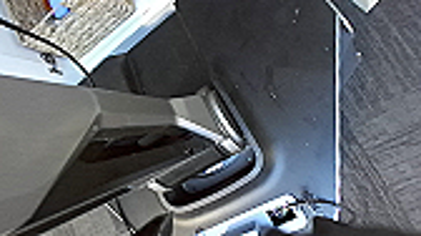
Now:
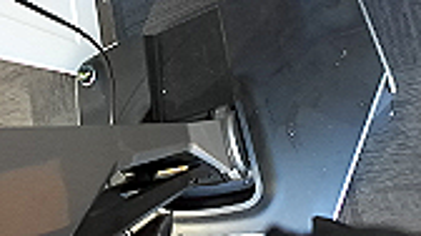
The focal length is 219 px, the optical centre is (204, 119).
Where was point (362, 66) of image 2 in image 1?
[315, 16]
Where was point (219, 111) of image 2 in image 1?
[200, 91]
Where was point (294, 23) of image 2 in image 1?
[246, 0]
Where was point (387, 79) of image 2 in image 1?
[340, 20]
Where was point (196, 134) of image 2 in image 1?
[181, 109]
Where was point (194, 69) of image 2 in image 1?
[169, 70]
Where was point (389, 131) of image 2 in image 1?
[368, 80]
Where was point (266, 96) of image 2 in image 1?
[241, 70]
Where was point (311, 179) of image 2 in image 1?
[305, 131]
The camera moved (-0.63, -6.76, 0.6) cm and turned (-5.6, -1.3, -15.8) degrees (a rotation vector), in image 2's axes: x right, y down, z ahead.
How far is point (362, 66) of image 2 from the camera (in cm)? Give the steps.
Same point in image 1: (315, 16)
Lens distortion: small
Corrected for the turn = (315, 16) rotated by (5.6, 1.3, 15.8) degrees = (355, 25)
Disparity in y = 25 - 66 = -41 px
Pixels from centre = 25 - 119 = -94 px
Depth = (focal length * move down - pixels from centre * move ahead) / disparity = (219 * (-6.76) - (-94) * 0.6) / (-41) = (-1480.44 - (-56.4)) / (-41) = -1424.04 / (-41) = 34.7 cm
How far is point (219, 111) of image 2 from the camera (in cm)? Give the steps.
Same point in image 1: (200, 91)
Lens distortion: small
Corrected for the turn = (200, 91) rotated by (5.6, 1.3, 15.8) degrees = (216, 70)
Disparity in y = 70 - 111 = -41 px
Pixels from centre = 70 - 119 = -49 px
Depth = (focal length * move down - pixels from centre * move ahead) / disparity = (219 * (-6.76) - (-49) * 0.6) / (-41) = (-1480.44 - (-29.4)) / (-41) = -1451.04 / (-41) = 35.4 cm
